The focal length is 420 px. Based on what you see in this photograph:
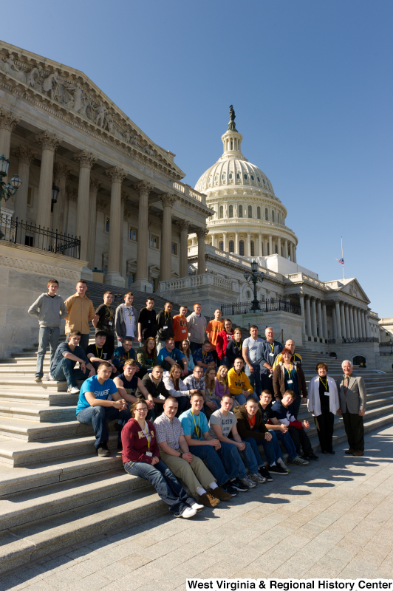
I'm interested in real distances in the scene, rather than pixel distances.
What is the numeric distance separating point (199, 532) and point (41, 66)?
90.0 feet

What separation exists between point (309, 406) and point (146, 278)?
22028mm

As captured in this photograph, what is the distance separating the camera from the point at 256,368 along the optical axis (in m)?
10.3

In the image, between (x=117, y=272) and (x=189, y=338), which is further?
(x=117, y=272)

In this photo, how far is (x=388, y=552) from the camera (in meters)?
4.53

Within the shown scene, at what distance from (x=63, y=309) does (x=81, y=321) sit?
1.71ft

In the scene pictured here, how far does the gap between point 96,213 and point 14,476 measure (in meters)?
29.2

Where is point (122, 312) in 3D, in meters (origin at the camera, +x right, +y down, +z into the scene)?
(-1.83, 0.43, 10.32)

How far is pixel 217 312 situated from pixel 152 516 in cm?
685

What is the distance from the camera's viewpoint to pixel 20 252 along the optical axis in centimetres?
1346

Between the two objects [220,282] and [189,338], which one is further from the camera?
[220,282]

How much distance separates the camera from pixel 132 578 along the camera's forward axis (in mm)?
3887

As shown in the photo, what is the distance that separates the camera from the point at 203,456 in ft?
21.2

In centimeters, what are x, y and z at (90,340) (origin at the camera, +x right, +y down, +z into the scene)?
(-338, 145, 1337)

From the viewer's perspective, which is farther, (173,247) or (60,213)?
(173,247)

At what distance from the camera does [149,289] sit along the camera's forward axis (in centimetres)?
2980

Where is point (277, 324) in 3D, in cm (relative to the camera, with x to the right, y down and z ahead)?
(456, 165, 2366)

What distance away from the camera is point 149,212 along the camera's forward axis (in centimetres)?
3684

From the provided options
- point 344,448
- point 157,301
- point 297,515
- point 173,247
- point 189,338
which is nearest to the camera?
point 297,515

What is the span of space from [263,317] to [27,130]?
717 inches

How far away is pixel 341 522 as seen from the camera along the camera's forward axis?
5328mm

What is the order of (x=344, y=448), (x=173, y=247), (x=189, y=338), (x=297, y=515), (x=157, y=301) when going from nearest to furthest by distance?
1. (x=297, y=515)
2. (x=344, y=448)
3. (x=189, y=338)
4. (x=157, y=301)
5. (x=173, y=247)

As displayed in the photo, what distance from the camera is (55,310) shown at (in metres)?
9.37
